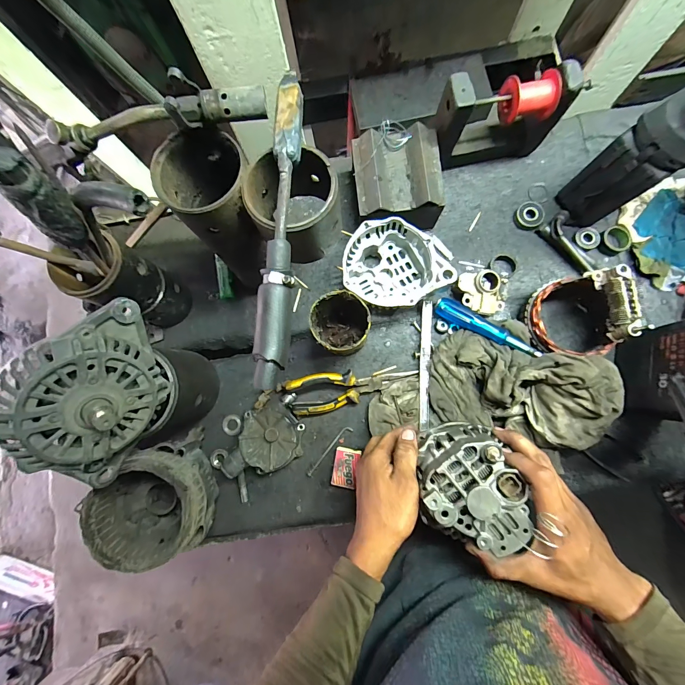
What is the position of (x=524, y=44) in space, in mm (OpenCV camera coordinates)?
(471, -769, 844)

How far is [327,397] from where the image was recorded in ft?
1.654

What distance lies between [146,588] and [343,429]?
1.359 meters

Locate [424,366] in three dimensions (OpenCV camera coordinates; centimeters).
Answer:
(12.2, 3.6, 48.5)

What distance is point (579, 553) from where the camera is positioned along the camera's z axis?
30.0 cm

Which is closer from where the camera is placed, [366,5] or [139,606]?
[139,606]

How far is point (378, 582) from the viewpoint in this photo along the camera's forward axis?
0.319 m

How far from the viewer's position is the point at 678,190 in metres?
0.517

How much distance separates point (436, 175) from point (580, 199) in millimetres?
213

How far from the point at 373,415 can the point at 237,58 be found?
567 millimetres

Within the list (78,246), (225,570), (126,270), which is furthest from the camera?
(225,570)

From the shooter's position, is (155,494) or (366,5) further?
(366,5)

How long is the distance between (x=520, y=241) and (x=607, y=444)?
322mm

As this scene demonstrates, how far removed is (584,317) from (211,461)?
1.991 ft

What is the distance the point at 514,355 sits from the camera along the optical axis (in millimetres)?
443

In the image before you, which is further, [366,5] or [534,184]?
[366,5]

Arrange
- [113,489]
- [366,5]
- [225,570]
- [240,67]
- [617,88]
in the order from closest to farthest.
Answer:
[113,489], [240,67], [617,88], [225,570], [366,5]

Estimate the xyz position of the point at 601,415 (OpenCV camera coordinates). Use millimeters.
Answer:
(323, 91, 408)

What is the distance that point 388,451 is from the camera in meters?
0.387

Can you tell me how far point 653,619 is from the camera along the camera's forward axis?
27.9cm

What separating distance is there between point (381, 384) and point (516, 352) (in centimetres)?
18.9

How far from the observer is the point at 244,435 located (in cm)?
45.3

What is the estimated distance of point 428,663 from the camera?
25.1cm
